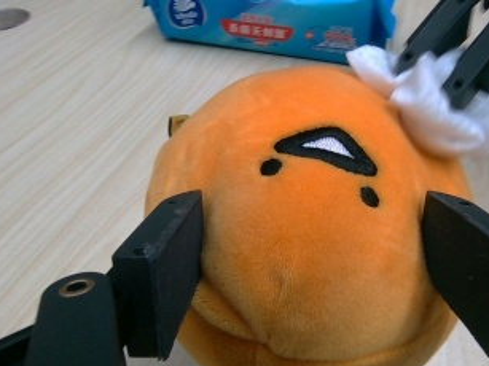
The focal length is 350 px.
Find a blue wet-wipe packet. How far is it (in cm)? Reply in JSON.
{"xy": [279, 19], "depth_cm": 27.5}
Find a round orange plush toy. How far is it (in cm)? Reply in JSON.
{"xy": [303, 231], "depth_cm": 8.2}
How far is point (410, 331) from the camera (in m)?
0.08
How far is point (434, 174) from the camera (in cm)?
10.6
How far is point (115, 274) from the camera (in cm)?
6.5
